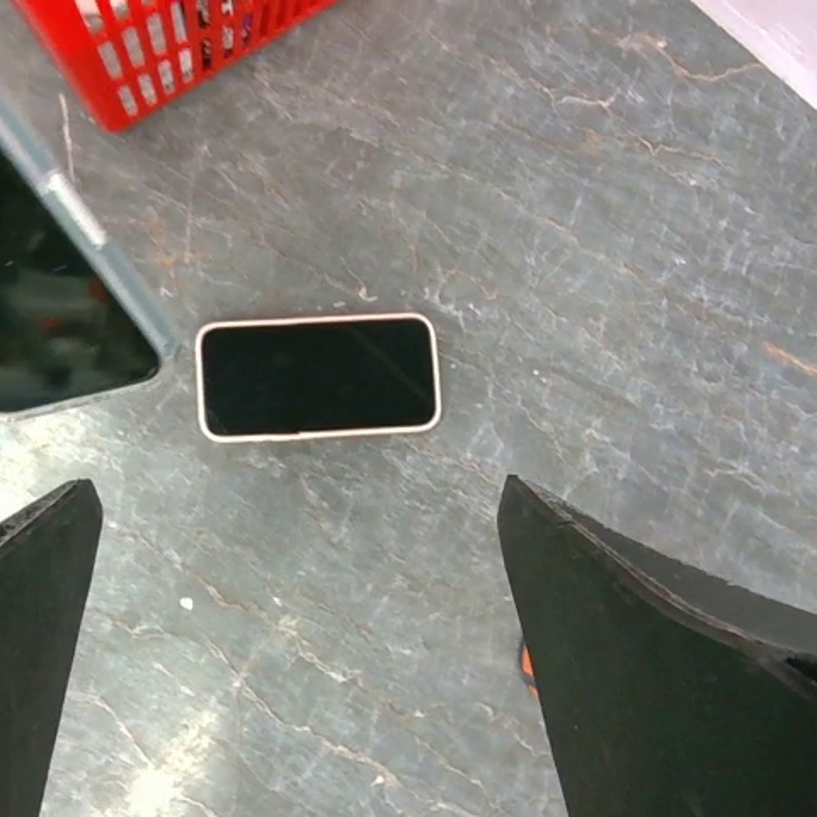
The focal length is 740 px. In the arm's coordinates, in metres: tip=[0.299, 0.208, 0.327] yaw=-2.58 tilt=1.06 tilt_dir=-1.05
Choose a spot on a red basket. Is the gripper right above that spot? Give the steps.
Red basket: pixel (138, 51)
Going straight down, the gripper lands at: (266, 523)
Error right in the picture ~ -0.076 m
Error up in the picture ~ 0.266 m
Picture right, in the arm's axes = (cos(yaw), sin(yaw)) = (cos(-2.58), sin(-2.58)) = (-0.846, -0.533)
Picture up, in the arm's axes = (-sin(yaw), cos(yaw)) = (0.533, -0.846)
Move = error right * picture right + error up * picture up = -0.076 * (-0.846, -0.533) + 0.266 * (0.533, -0.846) = (0.206, -0.185) m
Target = tip + move = (0.299, 0.208) + (0.206, -0.185) = (0.505, 0.023) m
Length of the move = sqrt(0.206**2 + (-0.185)**2) = 0.277 m
Lined up (within 0.02 m)? 0.277 >= 0.02, so no
